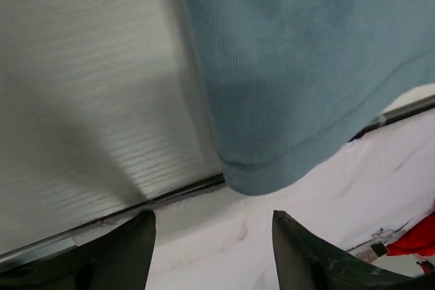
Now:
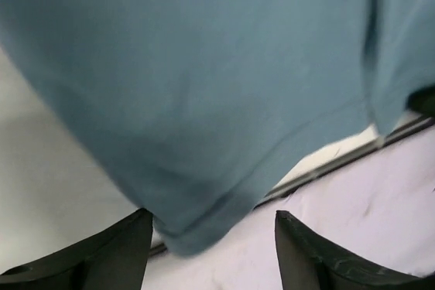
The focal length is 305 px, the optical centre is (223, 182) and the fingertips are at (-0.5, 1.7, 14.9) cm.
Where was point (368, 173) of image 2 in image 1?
[430, 125]
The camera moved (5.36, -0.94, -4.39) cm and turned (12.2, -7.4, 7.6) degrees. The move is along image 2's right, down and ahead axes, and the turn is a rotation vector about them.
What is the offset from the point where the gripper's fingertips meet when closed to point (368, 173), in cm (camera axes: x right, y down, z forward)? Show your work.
In image 1: (430, 125)
Lens distortion: small
Corrected for the turn = (430, 125) rotated by (-12.2, 7.4, -7.6) degrees = (480, 157)
Shift in x = 480 - 368 = 112 px
Pixels from centre = 480 - 223 = 257 px
Depth = (focal length * move right - pixels from centre * move ahead) / shift = (305 * 5.36 - 257 * (-4.39)) / 112 = (1634.8 - (-1128.23)) / 112 = 2763.03 / 112 = 24.7 cm
Right of the camera = (x - centre x) * depth / focal length = (368 - 223) * 24.7 / 305 = 11.7 cm
Down from the camera = (y - centre y) * depth / focal length = (173 - 182) * 24.7 / 305 = -0.7 cm
Offset = (right, down, depth) - fingertips = (11.7, -0.7, 24.7) - (-0.5, 1.7, 14.9) = (12.2, -2.4, 9.8) cm
Between the fingers? no
